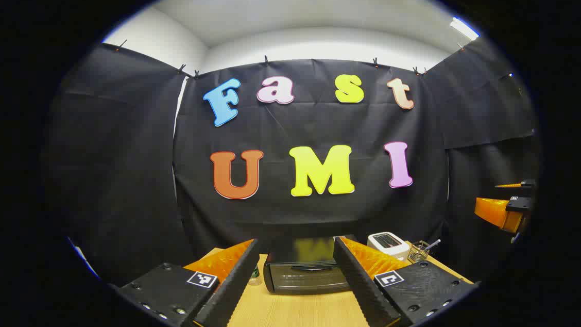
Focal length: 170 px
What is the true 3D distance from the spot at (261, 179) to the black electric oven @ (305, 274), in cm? 56.2 centimetres
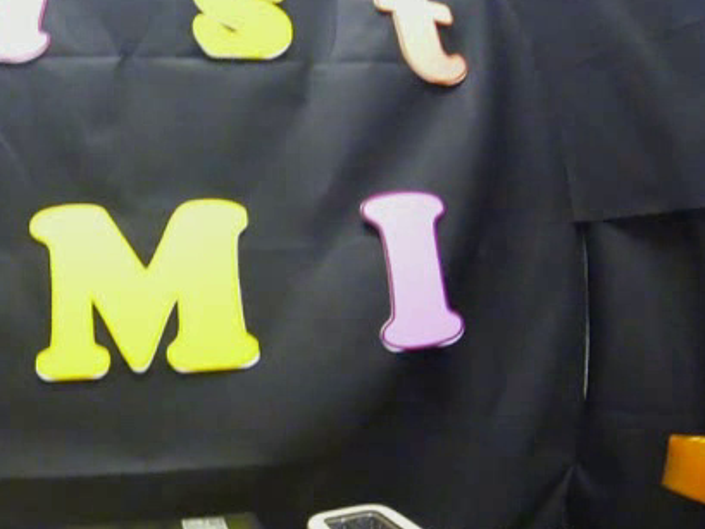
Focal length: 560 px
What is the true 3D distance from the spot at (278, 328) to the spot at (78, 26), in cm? 65.2 centimetres
